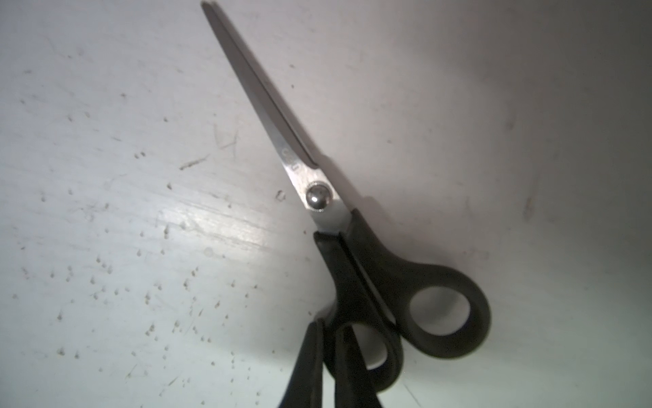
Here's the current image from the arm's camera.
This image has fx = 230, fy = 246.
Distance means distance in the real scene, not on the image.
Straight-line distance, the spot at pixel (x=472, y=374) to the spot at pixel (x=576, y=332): 4.3cm.
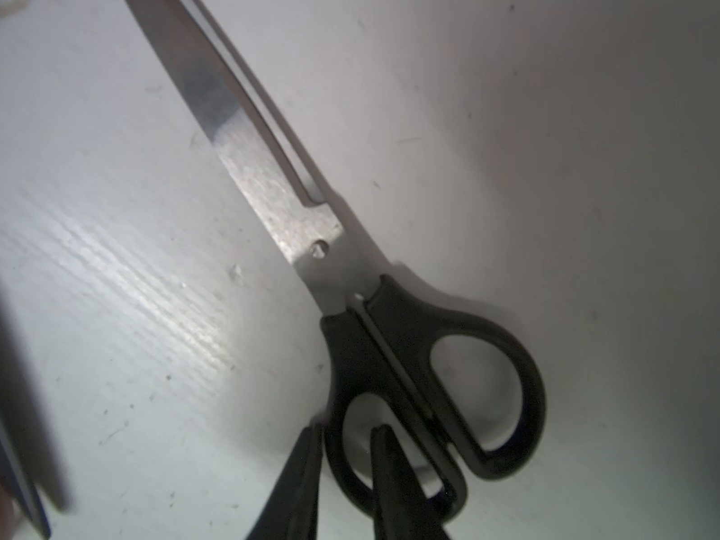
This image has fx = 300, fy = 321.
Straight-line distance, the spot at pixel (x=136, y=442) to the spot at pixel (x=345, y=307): 7.1cm.
